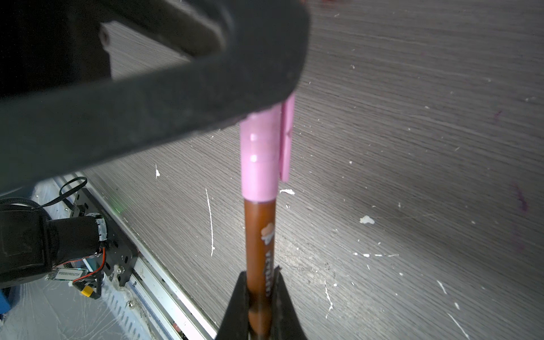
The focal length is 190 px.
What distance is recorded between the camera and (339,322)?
0.17 meters

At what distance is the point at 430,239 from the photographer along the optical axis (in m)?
0.15

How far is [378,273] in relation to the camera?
161mm

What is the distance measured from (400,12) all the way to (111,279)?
48.6 cm

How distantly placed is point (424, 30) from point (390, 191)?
0.13m

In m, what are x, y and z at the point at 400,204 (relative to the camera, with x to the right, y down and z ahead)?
(0.116, 0.026, 0.157)

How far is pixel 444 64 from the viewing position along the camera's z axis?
0.15 metres

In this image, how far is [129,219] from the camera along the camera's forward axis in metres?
0.31

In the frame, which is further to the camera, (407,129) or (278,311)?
(407,129)

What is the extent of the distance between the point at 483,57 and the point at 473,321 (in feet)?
0.58

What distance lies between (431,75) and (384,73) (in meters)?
0.03

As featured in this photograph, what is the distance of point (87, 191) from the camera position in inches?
14.47

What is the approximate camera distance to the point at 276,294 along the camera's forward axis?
75 mm

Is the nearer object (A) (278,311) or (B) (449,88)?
(A) (278,311)

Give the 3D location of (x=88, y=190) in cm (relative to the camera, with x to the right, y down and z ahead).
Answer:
(-33.2, 3.5, 36.8)

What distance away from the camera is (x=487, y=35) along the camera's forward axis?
5.51 inches

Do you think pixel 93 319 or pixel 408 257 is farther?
pixel 93 319
